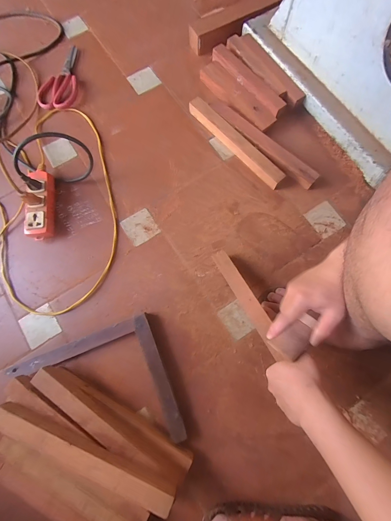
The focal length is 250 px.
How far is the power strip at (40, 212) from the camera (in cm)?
61.1
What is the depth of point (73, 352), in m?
0.490
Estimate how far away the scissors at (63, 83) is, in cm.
71.6
